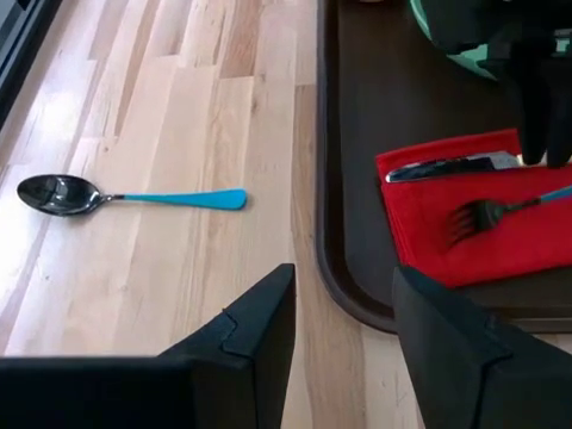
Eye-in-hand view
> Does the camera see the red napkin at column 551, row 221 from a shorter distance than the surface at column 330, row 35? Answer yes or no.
Yes.
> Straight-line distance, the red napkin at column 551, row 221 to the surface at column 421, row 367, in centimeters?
~25.4 centimeters.
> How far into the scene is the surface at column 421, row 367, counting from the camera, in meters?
~0.083 meters.
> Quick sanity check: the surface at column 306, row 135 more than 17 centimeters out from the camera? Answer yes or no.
Yes.
